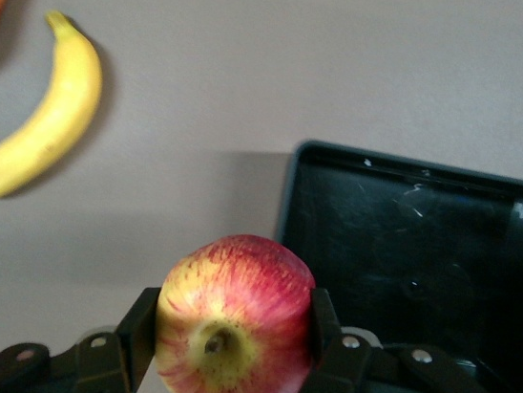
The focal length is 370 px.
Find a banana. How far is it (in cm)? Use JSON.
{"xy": [65, 112], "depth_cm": 31.9}
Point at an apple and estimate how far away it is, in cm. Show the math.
Location: (232, 321)
Edges: (156, 317), (309, 321)
Apparent span = √((309 − 156)² + (321 − 317)²) = 153 px
Actual span ≈ 5.7 cm
Distance = focal length × actual span / apparent span = 370 × 5.7 / 153 = 13.8 cm
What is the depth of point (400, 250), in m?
0.368
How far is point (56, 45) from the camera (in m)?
0.327
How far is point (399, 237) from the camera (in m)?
0.367
